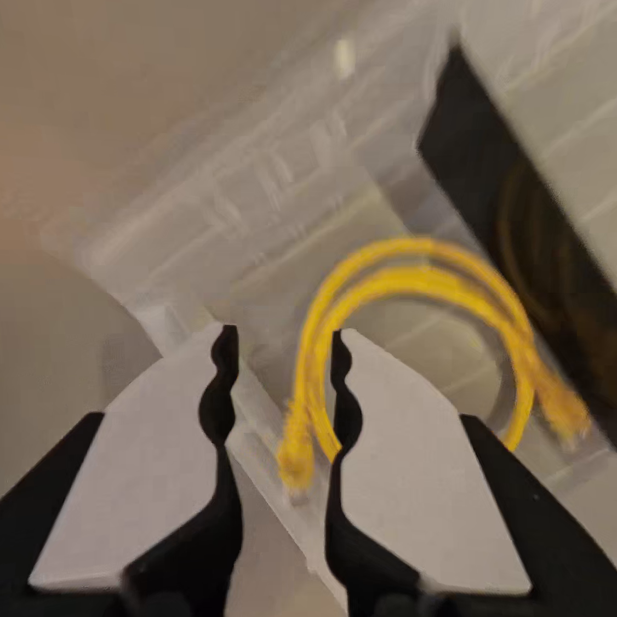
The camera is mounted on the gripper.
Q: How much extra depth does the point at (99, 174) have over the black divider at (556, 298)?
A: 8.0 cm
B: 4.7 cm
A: B
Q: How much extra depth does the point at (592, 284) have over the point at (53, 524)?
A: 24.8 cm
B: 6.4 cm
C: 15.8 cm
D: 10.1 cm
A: D
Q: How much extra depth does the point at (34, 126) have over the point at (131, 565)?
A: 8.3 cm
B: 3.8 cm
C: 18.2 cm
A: C
